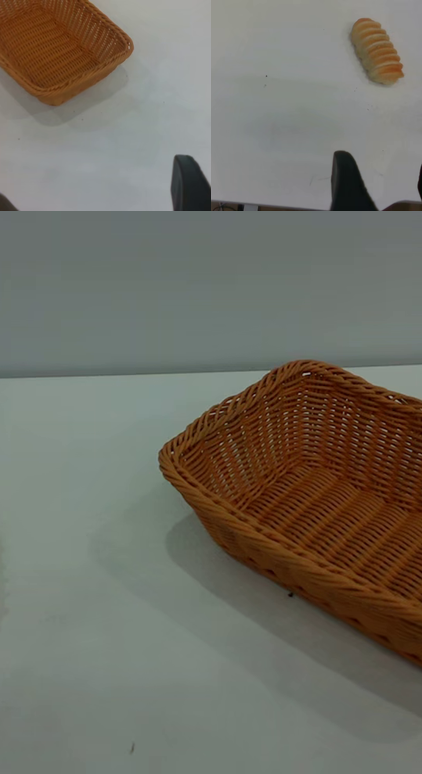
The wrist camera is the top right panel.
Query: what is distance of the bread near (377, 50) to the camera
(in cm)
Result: 48.9 cm
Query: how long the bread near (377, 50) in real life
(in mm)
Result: 145 mm
